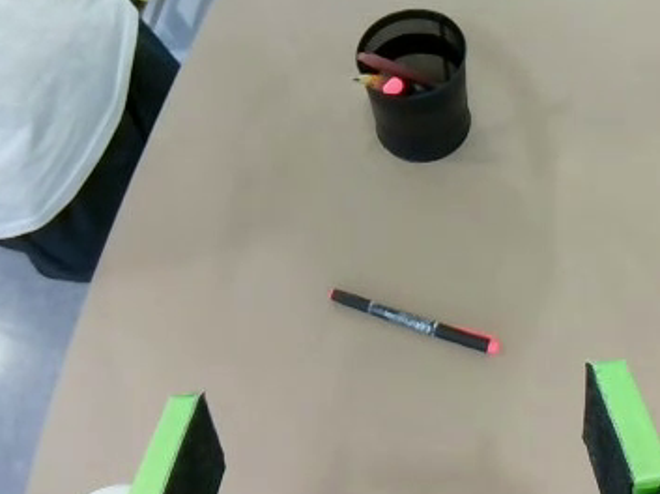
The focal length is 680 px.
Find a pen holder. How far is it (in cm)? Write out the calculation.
Location: (421, 122)
Edges: (402, 11), (437, 158)
Apparent span = √((437 − 402)² + (158 − 11)²) = 151 px
Actual span ≈ 12.4 cm
Distance from the camera = focal length × actual span ÷ apparent span = 680 × 12.4 ÷ 151 = 55.8 cm
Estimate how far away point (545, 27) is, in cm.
61.3
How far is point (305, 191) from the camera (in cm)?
57.4
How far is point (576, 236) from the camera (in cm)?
52.6
